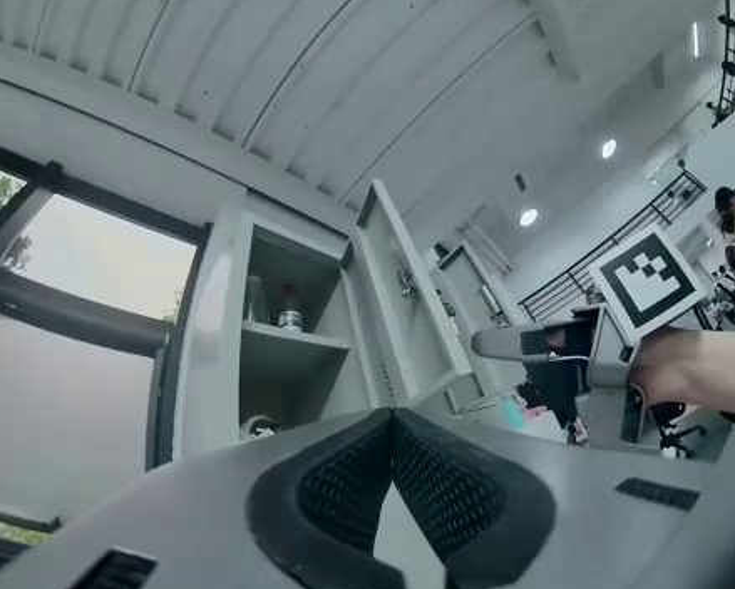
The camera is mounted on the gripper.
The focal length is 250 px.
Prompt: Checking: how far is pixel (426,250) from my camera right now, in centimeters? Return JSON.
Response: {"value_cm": 200.8}

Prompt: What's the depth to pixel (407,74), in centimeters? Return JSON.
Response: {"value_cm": 116.0}

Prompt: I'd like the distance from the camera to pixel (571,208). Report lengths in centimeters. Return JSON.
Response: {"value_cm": 577.1}

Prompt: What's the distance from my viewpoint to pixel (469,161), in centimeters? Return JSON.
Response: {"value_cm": 167.5}

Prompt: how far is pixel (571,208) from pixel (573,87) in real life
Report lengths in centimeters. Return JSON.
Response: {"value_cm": 636.8}

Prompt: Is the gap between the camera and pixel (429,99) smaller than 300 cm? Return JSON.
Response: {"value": true}

